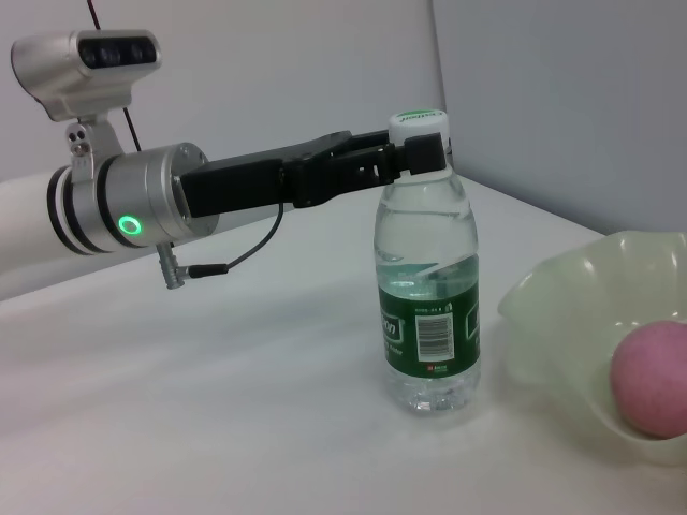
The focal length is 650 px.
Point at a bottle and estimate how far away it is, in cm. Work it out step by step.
Location: (425, 231)
Opposite edges: (379, 290), (477, 282)
Span in pixels = √((477 - 379)² + (290 - 282)²) = 98 px
True span ≈ 5.7 cm
Distance from the camera = focal length × true span / span in pixels = 650 × 5.7 / 98 = 37.8 cm
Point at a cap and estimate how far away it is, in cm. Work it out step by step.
Location: (421, 122)
Opposite edges: (389, 130), (448, 130)
Span in pixels = 448 - 389 = 59 px
True span ≈ 3.0 cm
Distance from the camera = focal length × true span / span in pixels = 650 × 3.0 / 59 = 33.1 cm
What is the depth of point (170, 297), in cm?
64.1
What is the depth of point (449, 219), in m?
0.362
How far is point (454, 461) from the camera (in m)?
0.378
